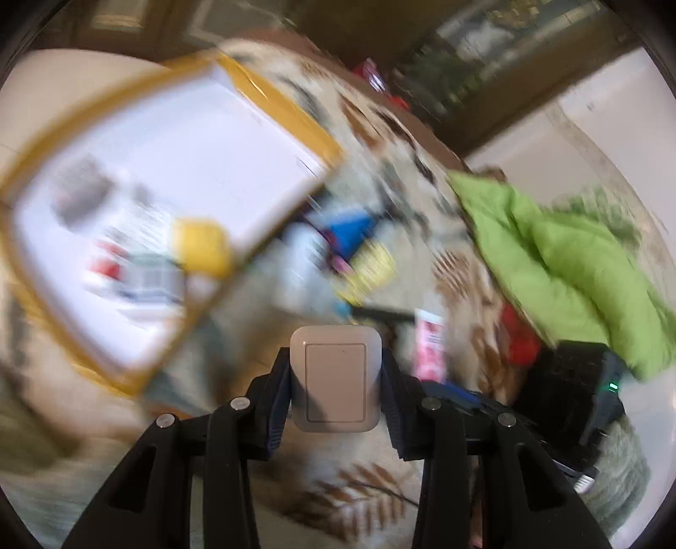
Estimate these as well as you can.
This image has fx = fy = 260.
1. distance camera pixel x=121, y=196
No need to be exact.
152 millimeters
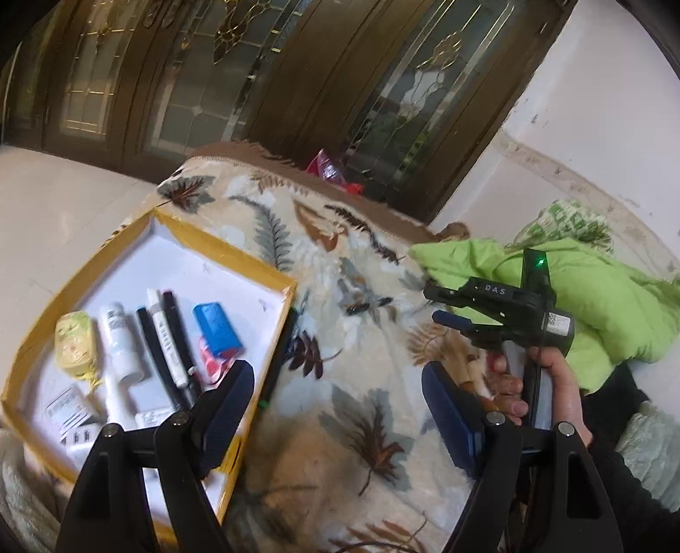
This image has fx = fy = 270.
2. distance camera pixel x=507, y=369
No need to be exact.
220 millimeters
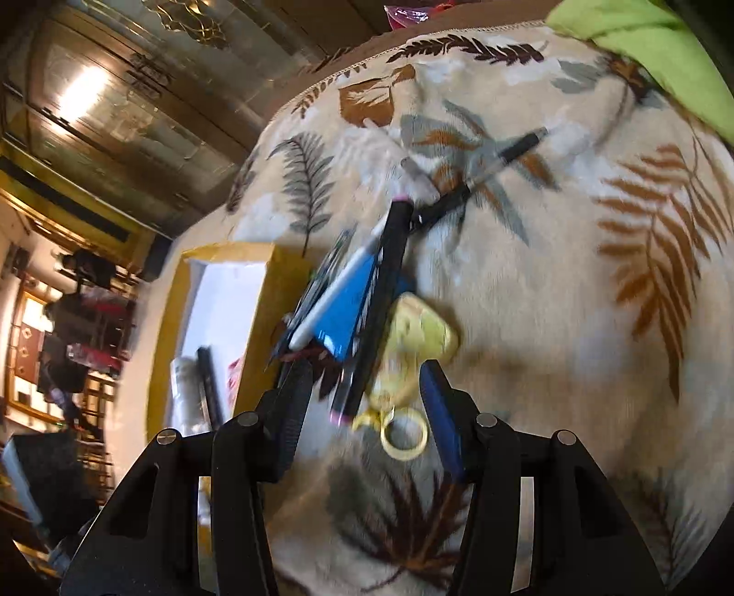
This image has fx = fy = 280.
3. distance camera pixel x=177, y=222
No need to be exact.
1984 millimeters
